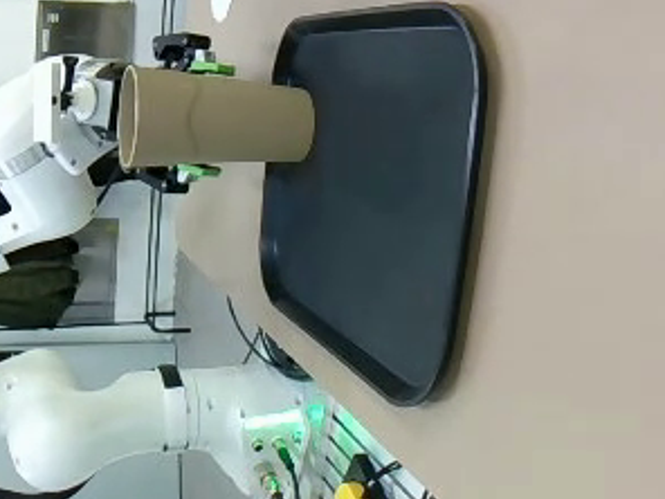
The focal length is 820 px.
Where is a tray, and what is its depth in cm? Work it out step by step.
Pixel: (367, 223)
Edges: (356, 371), (386, 8)
Size in pixels = sqrt((386 - 356)^2 + (371 - 8)^2) = 364 px
True size: about 26.5 cm
Distance from the camera = focal length * true size / size in pixels = 820 * 26.5 / 364 = 59.7 cm
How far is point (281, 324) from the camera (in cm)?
77.0
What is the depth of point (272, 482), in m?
1.048
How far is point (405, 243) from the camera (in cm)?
54.1
